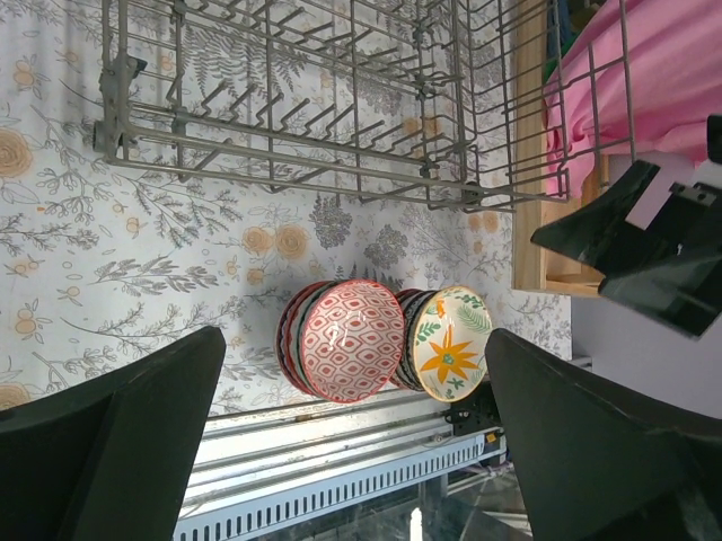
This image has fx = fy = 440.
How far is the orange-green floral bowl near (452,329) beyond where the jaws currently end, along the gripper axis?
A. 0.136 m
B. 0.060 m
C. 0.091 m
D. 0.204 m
D.
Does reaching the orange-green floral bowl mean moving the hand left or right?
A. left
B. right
B.
